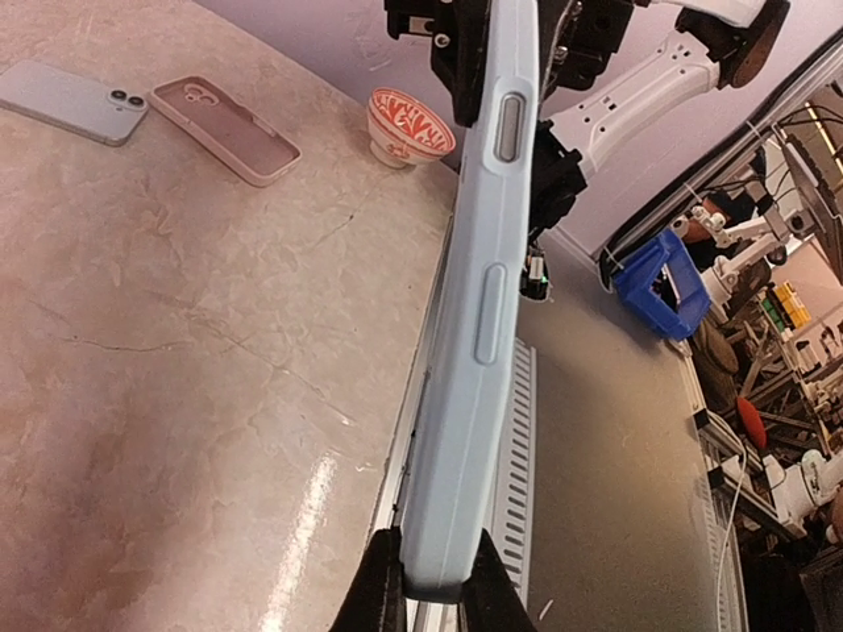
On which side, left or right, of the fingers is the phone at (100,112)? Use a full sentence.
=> The side of the gripper that the phone at (100,112) is on is the left.
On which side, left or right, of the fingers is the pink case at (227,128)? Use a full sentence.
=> The side of the gripper that the pink case is on is the left.
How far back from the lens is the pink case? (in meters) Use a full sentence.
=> The distance between the camera and the pink case comes out to 0.376 meters.
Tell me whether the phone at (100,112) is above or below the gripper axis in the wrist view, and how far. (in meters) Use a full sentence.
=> The gripper-frame vertical offset from the gripper line to the phone at (100,112) comes out to 0.109 meters up.
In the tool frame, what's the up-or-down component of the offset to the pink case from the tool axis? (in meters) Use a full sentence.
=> Measured in the wrist cam image, the pink case's vertical distance from the end effector's aim line is 0.076 meters up.
